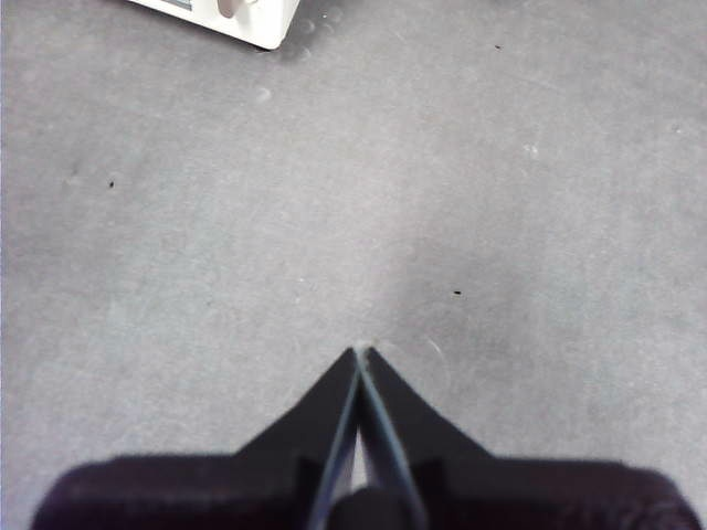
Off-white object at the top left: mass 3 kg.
Would point (333, 487) be more than 0.2 meters from the camera in this shot? (Y/N) N
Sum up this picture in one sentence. A dark gripper points over a mostly bare grey surface, with part of an off-white object cut off at the top left.
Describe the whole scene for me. A mostly empty grey surface with a few small dark specks and faint scuffs fills the view. The corner of an off-white object pokes in at the top left. Dark, blurry gripper fingers come up from the bottom edge and meet in a point.
Out of point (64, 92) and point (420, 447), which one is the farther away? point (64, 92)
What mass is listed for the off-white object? 3 kg
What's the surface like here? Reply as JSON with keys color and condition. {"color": "grey", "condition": "scuffed, with a few small dark specks"}
So how far away from us is the point at (227, 17) in this picture? [meters] 0.325 meters
